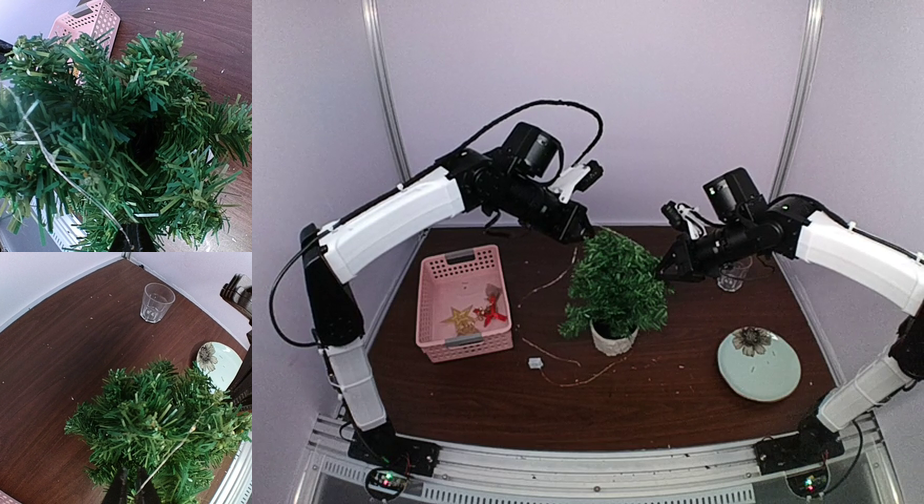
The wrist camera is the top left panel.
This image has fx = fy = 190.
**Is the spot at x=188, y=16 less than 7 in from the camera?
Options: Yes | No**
No

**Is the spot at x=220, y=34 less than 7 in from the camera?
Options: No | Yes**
No

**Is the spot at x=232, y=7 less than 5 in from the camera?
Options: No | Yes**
No

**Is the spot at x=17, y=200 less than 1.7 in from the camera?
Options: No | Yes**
No

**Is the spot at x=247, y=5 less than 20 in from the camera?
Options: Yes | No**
Yes

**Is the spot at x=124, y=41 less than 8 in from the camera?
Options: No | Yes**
No

